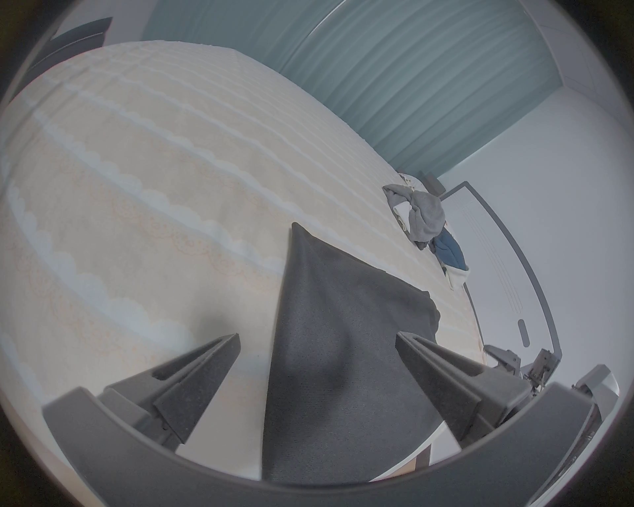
(1) Say how much deeper point (468, 195) sits than point (313, 130).
Solution: 667 mm
(2) Say how much deeper point (462, 202) sits than point (302, 299).
Solution: 963 mm
(3) Say how much deeper point (426, 127) sits than point (413, 256).
Solution: 682 mm
(4) Let me check the distance from point (313, 130) to point (413, 256).
Solution: 428 mm
(5) Can you tell how far point (171, 194) is from the camera?
Solution: 106 mm
